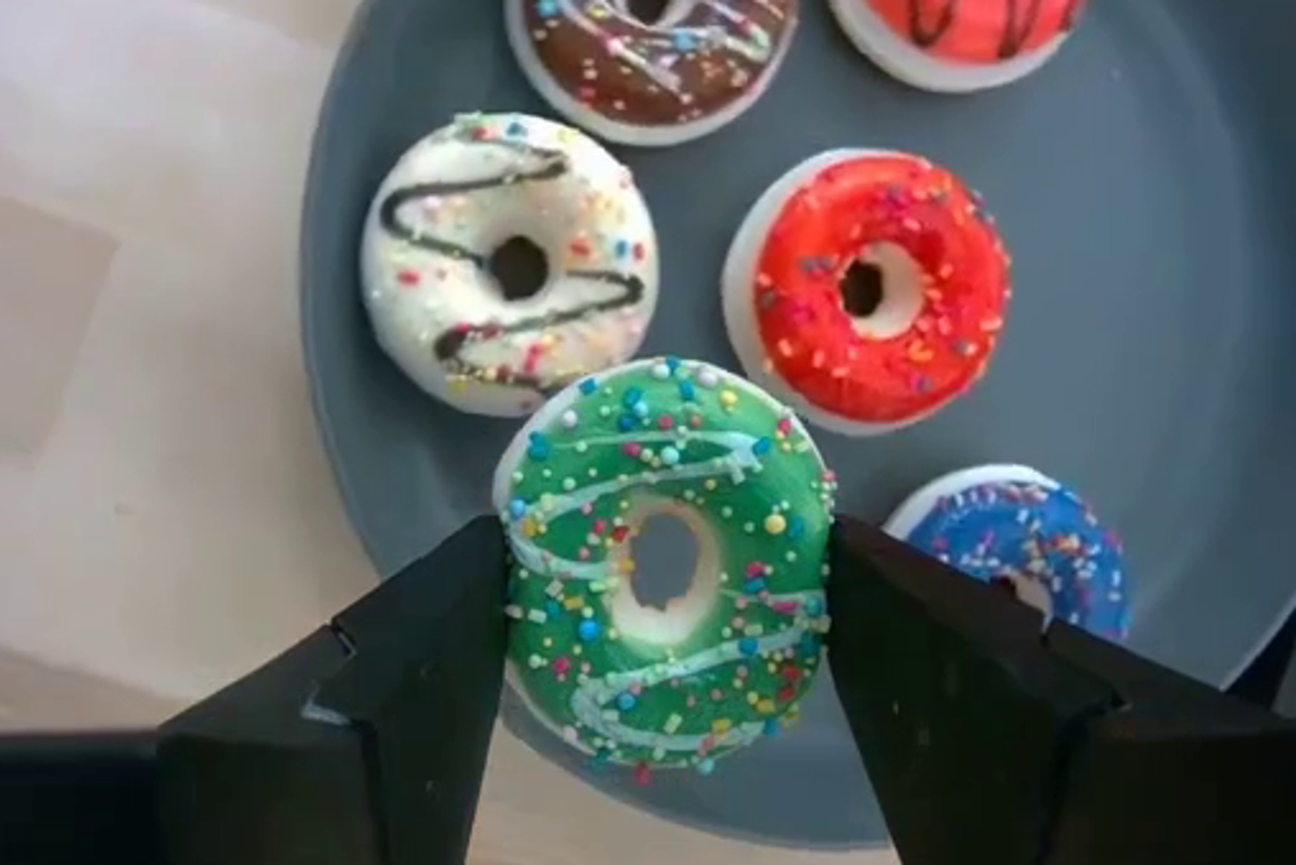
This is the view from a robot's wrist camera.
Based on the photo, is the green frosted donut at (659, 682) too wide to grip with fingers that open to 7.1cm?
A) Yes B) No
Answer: B
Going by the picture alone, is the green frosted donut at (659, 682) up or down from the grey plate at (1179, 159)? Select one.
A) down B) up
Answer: A
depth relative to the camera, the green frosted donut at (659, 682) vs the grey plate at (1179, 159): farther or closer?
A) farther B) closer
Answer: B
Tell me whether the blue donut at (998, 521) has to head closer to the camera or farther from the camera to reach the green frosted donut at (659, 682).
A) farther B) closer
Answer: B
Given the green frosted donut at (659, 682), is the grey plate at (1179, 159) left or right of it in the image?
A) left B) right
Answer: B
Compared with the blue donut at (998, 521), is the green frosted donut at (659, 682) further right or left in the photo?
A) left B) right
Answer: A
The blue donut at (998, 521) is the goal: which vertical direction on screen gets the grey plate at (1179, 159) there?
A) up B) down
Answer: B
